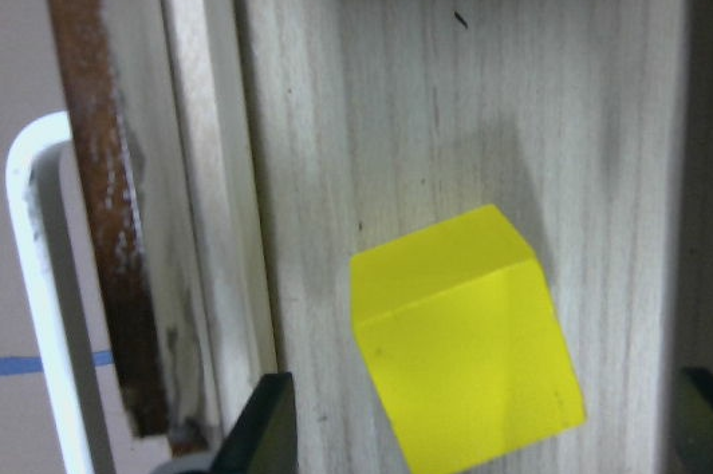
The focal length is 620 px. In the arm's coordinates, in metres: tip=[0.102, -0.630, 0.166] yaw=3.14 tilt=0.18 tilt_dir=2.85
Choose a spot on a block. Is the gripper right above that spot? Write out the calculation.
Block: at (463, 340)
Where the gripper would land: (480, 384)
Gap right in the image ≈ -0.005 m
Gap up in the image ≈ 0.014 m
Image right, in the arm's axes = (cos(yaw), sin(yaw)) = (cos(3.14), sin(3.14)) = (-1.000, 0.002)
Image up, in the arm's axes = (-sin(yaw), cos(yaw)) = (-0.002, -1.000)
Move = gap right × image right + gap up × image up = -0.005 × (-1.000, 0.002) + 0.014 × (-0.002, -1.000) = (0.005, -0.014) m
New position = tip + move = (0.102, -0.630) + (0.005, -0.014) = (0.107, -0.644) m
Distance to move = √(0.005² + (-0.014)²) = 0.015 m
Lined up (within 0.02 m)? 0.015 < 0.02, so yes
